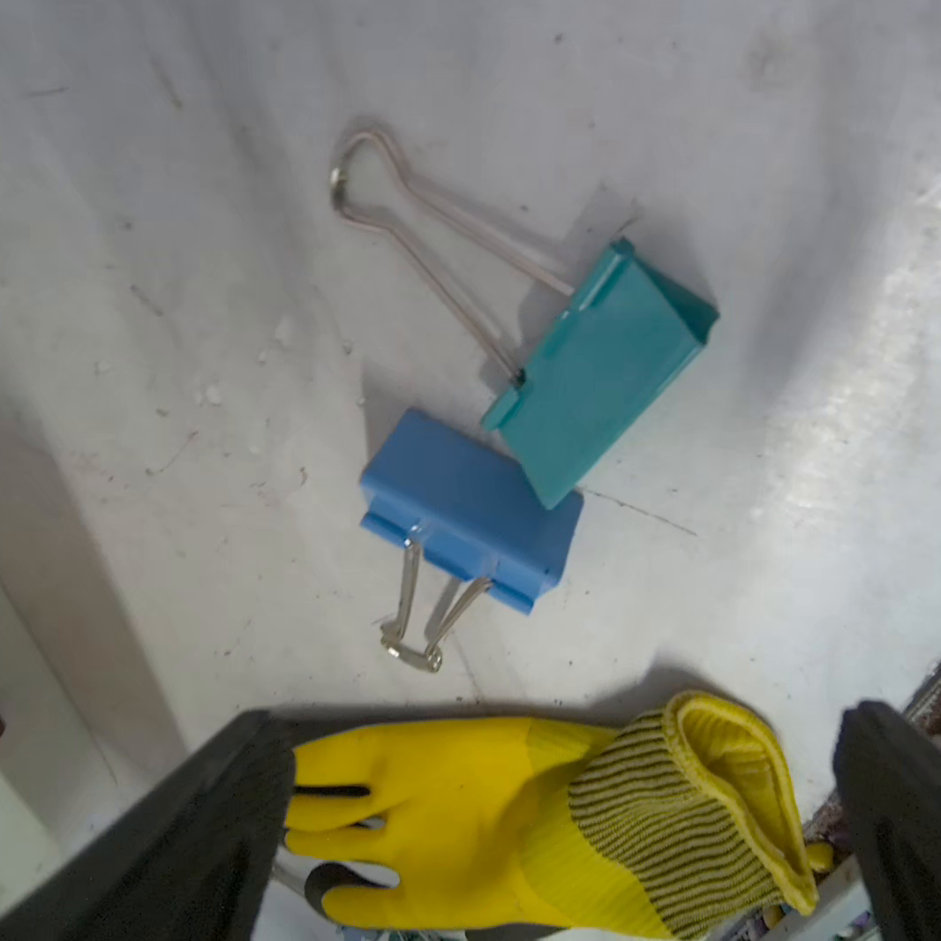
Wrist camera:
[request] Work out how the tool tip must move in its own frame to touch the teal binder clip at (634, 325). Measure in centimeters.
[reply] right 1.4, up 4.9, forward 4.4
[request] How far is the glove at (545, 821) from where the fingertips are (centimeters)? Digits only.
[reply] 12.9
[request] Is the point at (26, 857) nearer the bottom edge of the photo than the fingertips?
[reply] yes
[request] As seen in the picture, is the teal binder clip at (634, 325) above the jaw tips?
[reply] yes
